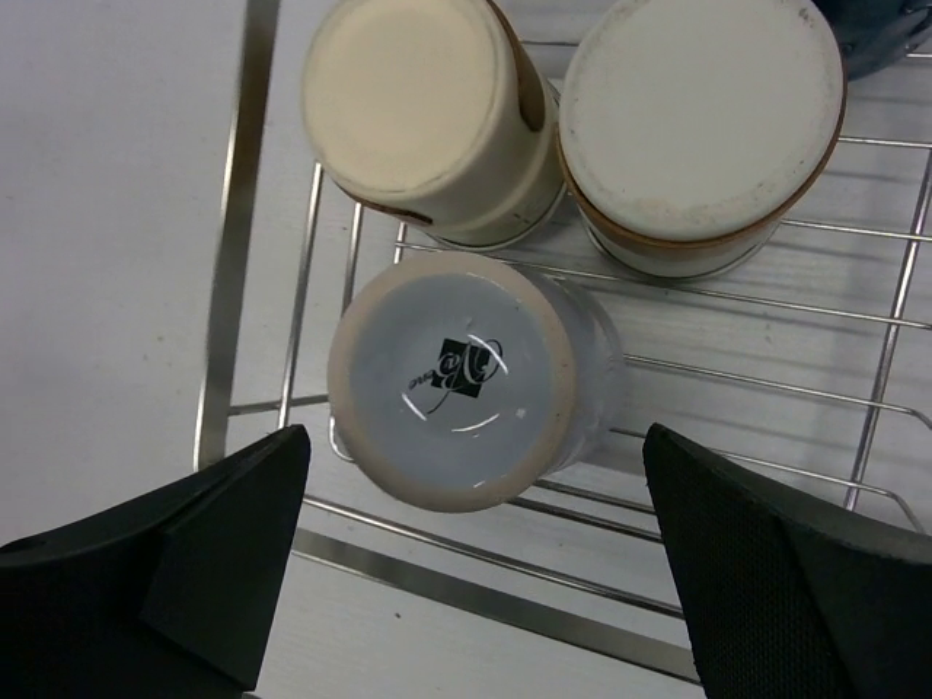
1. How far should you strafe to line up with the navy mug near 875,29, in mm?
Around 115 millimeters to the right.
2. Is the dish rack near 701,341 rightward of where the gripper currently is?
Yes.
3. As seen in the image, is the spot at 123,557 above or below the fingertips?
The spot at 123,557 appears below the fingertips in the image.
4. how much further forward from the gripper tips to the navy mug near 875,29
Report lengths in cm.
9.3 centimeters from the fingertips.
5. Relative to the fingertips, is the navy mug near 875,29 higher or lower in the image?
The navy mug near 875,29 is higher in the image.
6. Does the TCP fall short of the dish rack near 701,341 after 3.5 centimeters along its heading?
Yes.
